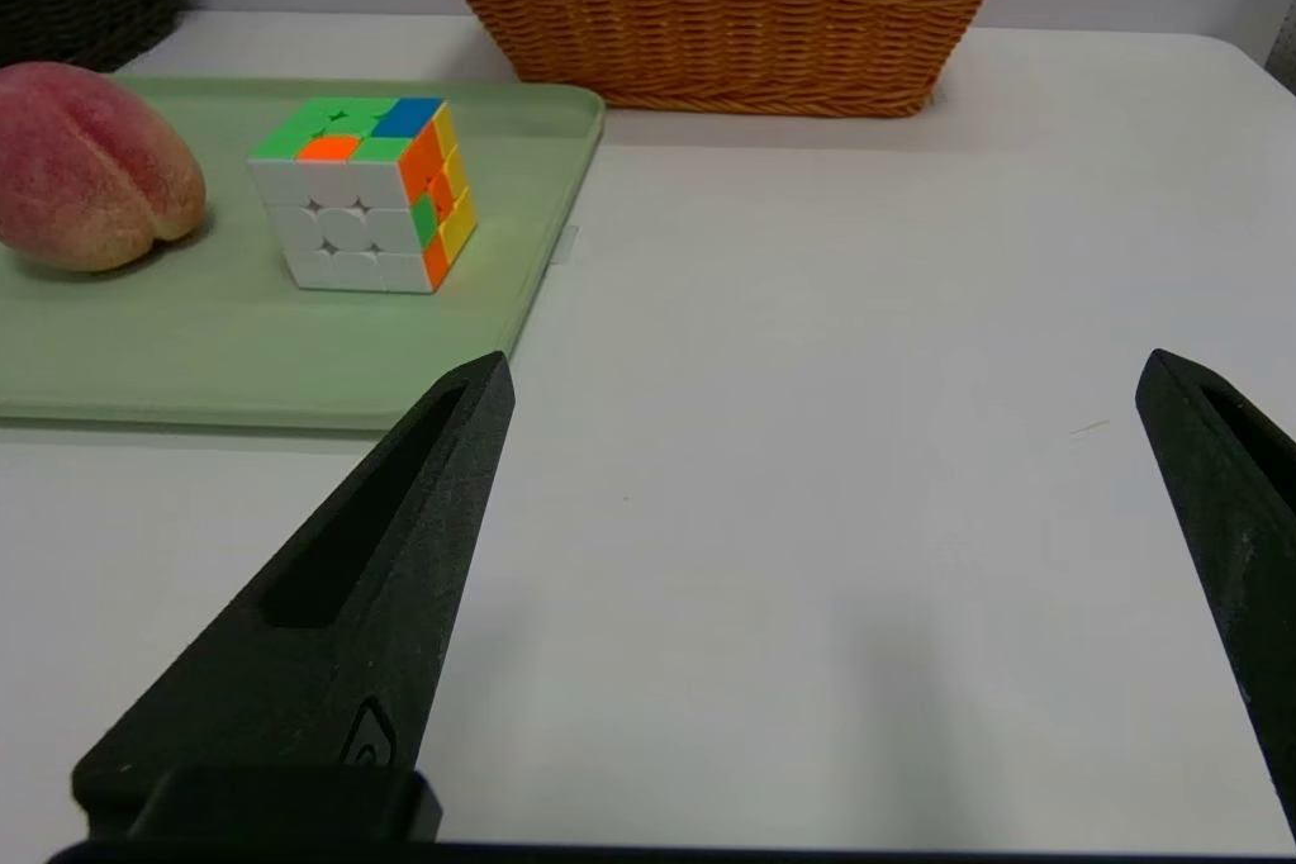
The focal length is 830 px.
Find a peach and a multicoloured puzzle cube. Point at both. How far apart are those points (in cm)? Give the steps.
Peach: pixel (77, 175), depth ≈ 29.3 cm
Multicoloured puzzle cube: pixel (359, 162), depth ≈ 28.2 cm
Gap in the image plane ≈ 10.7 cm
Depth gap = 29.3 - 28.2 = 1.1 cm
Total distance = sqrt(gap in the image plane^2 + depth gap^2) = sqrt(10.7^2 + 1.1^2) = 10.8 cm
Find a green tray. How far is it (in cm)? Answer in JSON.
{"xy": [184, 340], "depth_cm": 29.7}
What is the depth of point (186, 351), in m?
0.293
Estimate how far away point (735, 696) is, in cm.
19.9
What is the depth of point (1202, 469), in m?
0.101
